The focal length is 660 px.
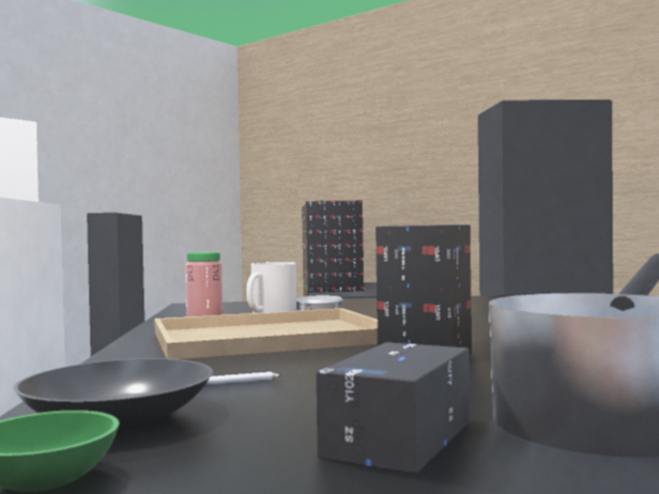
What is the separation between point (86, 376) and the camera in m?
0.617

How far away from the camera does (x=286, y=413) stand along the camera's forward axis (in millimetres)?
567

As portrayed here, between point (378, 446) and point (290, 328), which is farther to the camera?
point (290, 328)

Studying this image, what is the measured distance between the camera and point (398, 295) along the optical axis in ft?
2.625

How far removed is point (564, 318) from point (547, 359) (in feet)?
0.110

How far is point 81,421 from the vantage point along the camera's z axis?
463mm

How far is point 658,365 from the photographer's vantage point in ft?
1.446

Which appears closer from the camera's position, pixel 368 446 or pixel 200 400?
pixel 368 446

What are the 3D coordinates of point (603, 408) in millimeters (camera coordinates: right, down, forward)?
(187, 111, 447)

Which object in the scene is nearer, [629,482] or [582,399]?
[629,482]

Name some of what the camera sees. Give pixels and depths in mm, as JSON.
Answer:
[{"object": "tray", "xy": [260, 327], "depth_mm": 1053}, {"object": "pen", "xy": [242, 379], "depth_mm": 681}, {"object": "bowl", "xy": [116, 386], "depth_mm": 621}, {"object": "jar", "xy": [203, 284], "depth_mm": 1076}]

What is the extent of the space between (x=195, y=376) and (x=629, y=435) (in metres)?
0.364

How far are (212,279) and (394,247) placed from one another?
1.293ft

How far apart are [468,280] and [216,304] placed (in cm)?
45.9

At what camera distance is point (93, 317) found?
6.985ft

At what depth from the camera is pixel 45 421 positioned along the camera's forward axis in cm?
46.1

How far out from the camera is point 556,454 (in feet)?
1.482

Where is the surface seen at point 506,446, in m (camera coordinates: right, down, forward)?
(0.127, 0.143, 0.471)
